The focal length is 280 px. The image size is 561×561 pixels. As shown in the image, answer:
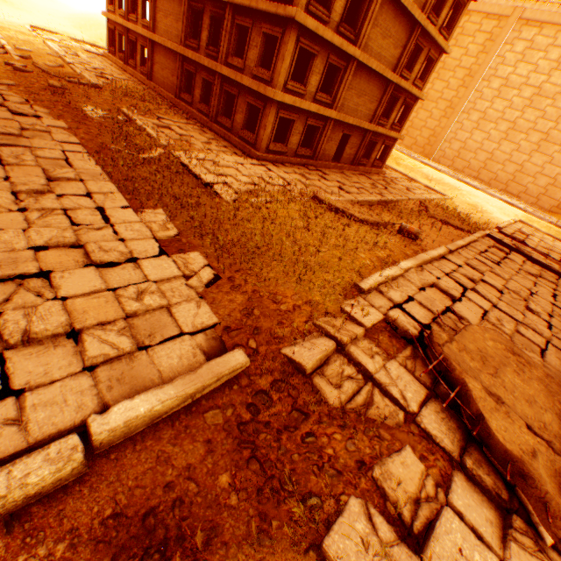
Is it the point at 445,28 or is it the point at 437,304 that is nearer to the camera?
the point at 437,304

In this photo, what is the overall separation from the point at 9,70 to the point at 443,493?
24.0 m

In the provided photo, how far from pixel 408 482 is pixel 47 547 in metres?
4.34

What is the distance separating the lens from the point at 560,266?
1811 centimetres

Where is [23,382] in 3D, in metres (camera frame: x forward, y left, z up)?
(3.95, 3.62, -1.44)

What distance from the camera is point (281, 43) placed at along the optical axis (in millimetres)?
13500

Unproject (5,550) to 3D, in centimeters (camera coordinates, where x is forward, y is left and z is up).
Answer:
(286, 281, -276)

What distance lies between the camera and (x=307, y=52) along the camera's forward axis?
46.5 feet

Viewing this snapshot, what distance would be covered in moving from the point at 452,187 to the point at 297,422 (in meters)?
33.6

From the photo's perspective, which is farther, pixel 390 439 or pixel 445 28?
pixel 445 28

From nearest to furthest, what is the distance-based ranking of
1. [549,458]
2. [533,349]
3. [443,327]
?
[549,458] → [443,327] → [533,349]

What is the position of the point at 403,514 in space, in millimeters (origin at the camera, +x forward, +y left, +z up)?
(3531, -1550, -2952)

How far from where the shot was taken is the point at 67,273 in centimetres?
562

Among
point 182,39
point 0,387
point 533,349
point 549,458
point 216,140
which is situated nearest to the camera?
point 0,387

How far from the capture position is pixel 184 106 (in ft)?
64.8

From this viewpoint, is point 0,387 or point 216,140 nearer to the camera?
point 0,387

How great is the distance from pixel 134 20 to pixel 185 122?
13.6 m

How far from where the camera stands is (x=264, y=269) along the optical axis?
752 centimetres

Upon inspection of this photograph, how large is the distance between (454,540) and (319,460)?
1762 mm

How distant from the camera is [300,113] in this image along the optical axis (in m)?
16.2

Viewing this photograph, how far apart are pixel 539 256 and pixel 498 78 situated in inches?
1349

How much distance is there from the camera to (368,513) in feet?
11.4

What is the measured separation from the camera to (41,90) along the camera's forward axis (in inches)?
536
